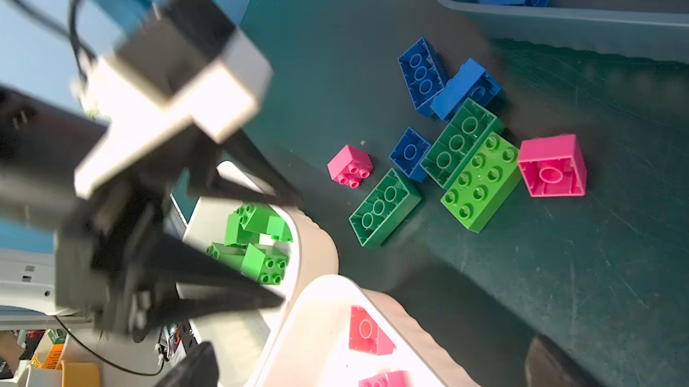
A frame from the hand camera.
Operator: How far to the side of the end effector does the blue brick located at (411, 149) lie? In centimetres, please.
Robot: 4.4 to the right
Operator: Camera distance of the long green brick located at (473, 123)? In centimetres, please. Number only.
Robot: 26.8
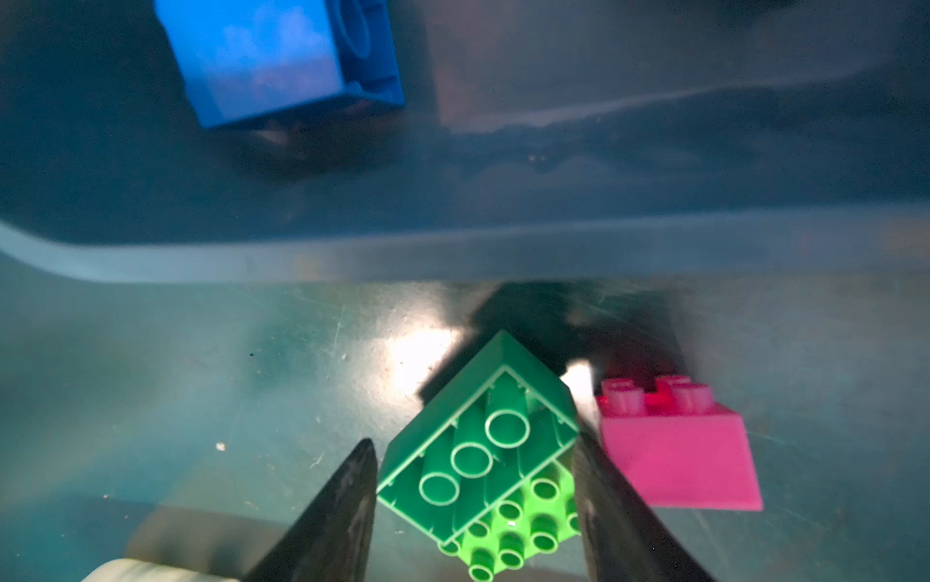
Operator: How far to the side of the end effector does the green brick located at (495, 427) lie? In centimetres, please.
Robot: 0.9 to the right
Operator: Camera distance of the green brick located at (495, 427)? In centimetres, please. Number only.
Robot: 9.4
